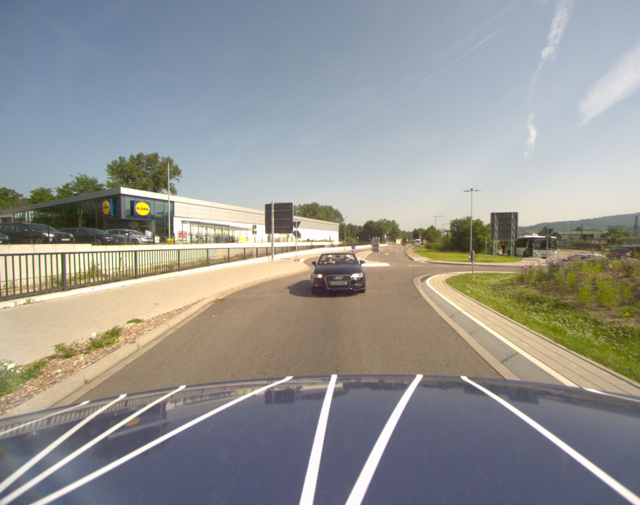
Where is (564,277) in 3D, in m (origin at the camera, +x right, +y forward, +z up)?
(8.77, 8.55, -0.88)

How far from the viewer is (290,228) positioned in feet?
79.0

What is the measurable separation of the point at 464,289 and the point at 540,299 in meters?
2.90

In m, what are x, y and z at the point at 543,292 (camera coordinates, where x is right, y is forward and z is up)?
(6.95, 7.44, -1.23)

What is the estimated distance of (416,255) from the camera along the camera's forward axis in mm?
41411

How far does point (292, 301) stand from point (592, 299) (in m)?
7.97

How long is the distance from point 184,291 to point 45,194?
259 ft

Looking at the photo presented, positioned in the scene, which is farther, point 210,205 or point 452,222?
point 452,222

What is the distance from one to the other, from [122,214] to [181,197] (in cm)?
812

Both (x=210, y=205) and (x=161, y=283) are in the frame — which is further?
(x=210, y=205)

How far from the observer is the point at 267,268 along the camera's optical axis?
18140 millimetres

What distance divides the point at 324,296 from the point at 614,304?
273 inches

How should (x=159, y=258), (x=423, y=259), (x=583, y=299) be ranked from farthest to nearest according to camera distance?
(x=423, y=259), (x=159, y=258), (x=583, y=299)

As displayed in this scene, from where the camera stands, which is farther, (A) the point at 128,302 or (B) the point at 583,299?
(A) the point at 128,302

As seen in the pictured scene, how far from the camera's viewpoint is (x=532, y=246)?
1322 inches

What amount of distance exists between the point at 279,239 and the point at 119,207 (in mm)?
32678

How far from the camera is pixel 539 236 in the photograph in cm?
3420

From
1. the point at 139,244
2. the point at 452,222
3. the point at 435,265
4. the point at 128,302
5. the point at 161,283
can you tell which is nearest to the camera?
the point at 128,302

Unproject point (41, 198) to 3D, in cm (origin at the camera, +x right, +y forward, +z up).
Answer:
(-6277, 6092, 1230)

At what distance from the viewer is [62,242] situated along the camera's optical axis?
17134 mm

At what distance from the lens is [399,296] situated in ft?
27.6

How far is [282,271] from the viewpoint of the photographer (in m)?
16.6

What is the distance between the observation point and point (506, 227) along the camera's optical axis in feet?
102
